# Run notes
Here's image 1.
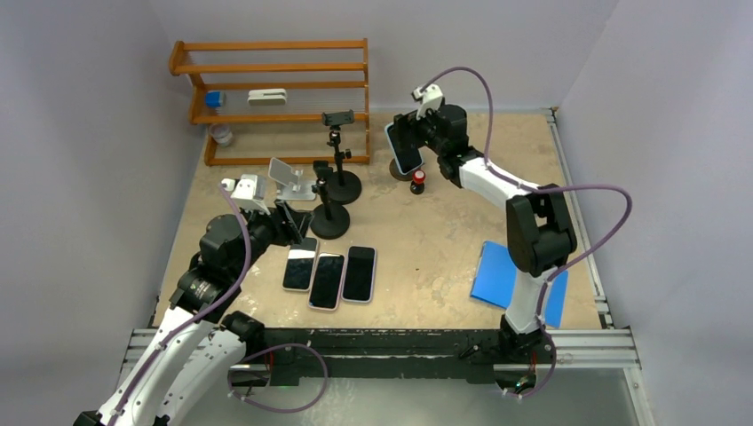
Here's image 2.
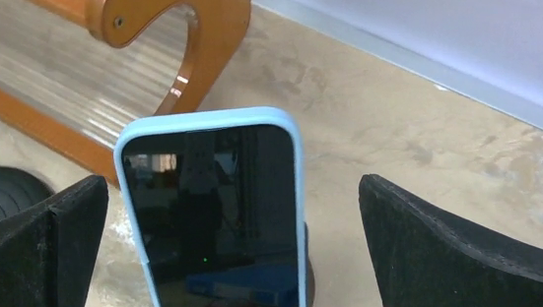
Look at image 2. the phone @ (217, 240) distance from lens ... 19.4cm
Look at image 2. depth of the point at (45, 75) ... 36.4cm
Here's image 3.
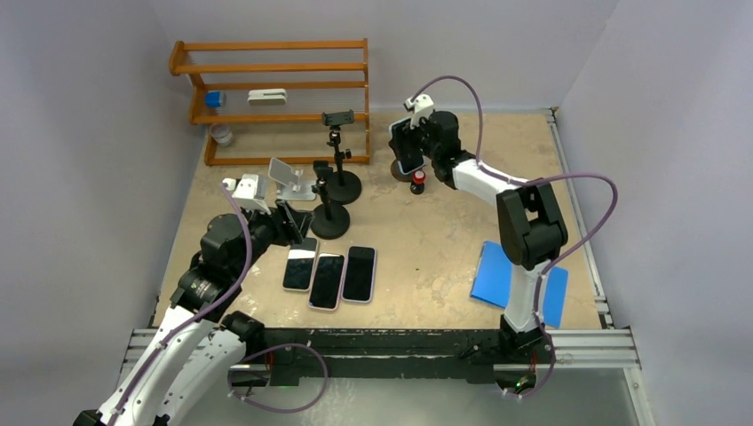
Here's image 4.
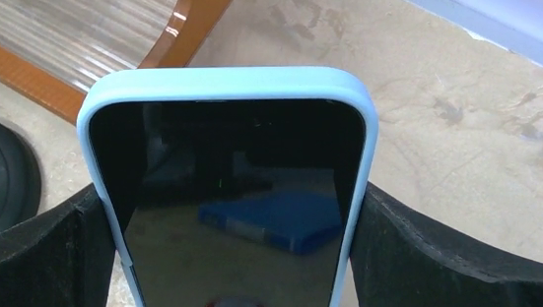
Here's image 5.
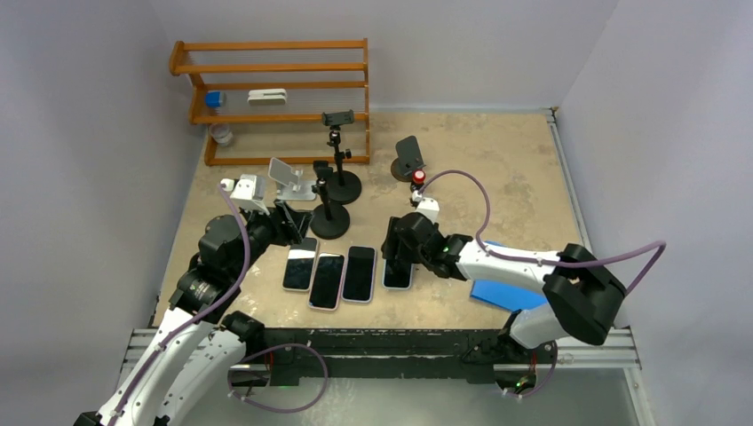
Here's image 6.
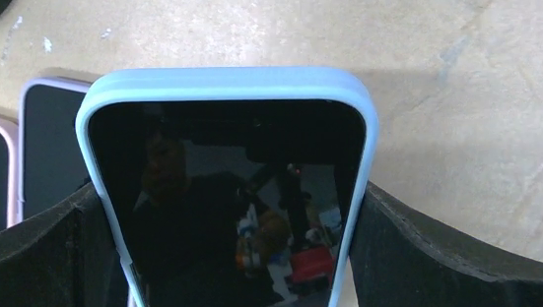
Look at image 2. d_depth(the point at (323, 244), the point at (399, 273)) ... 20.2cm
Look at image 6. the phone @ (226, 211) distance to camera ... 12.4cm
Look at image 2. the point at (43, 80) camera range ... 36.2cm
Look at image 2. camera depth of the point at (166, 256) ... 20.1cm
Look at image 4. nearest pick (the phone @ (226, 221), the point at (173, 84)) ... the point at (173, 84)
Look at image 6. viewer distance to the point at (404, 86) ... 16.9cm
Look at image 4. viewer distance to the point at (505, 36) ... 33.3cm
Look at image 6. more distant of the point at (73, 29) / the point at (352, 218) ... the point at (73, 29)
